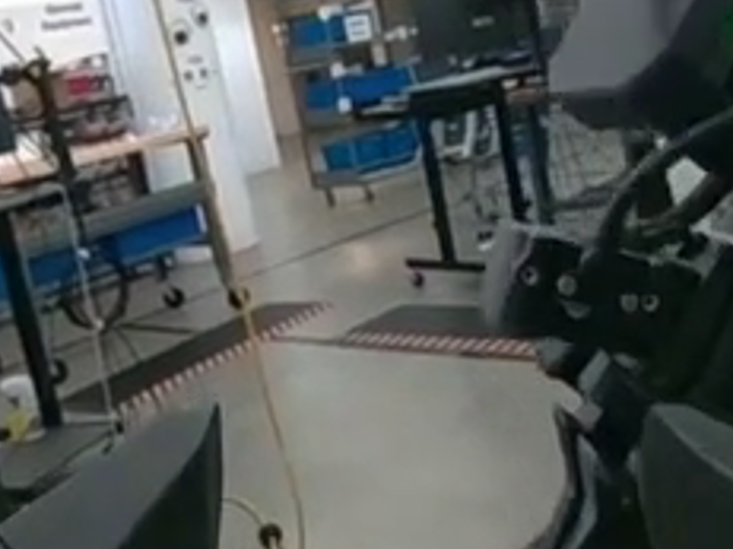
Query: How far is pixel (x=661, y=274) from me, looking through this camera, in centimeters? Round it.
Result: 31 cm, roughly.
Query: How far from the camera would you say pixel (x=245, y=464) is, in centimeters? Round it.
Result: About 317 cm from the camera.
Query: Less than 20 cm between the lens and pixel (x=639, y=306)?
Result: no
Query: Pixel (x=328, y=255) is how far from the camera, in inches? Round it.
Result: Looks like 224 in.
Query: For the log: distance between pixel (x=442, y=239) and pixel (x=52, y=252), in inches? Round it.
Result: Around 73 in, point to point.
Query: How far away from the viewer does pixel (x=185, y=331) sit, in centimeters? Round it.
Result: Roughly 471 cm from the viewpoint.
